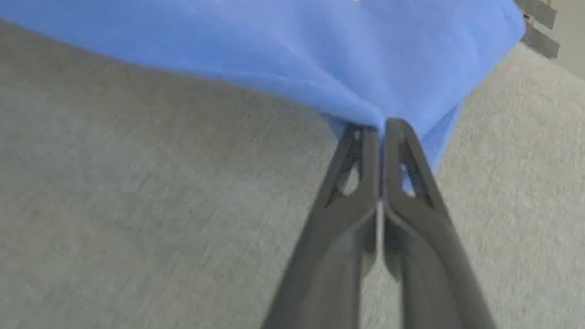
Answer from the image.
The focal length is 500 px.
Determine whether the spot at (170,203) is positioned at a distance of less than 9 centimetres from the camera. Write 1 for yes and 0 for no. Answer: 0
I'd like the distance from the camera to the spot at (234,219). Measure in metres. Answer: 0.184 metres
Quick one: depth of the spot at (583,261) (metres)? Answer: 0.210 metres
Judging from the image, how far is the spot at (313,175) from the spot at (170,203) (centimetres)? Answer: 5.3 centimetres
